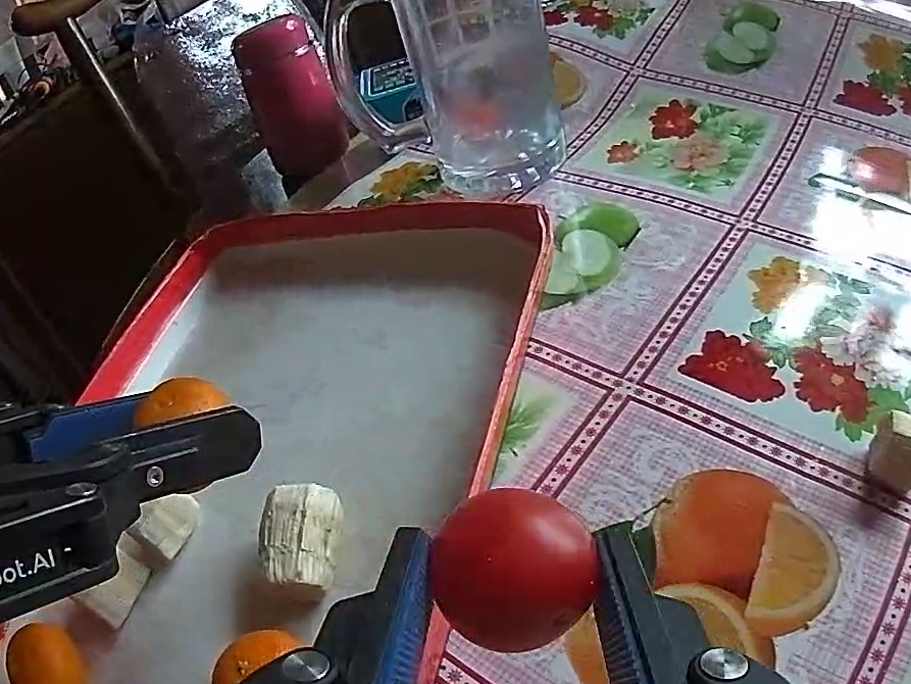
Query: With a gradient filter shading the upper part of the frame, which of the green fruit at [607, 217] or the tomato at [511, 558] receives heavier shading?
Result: the green fruit
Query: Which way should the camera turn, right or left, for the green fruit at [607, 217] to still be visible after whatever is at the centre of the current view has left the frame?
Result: right
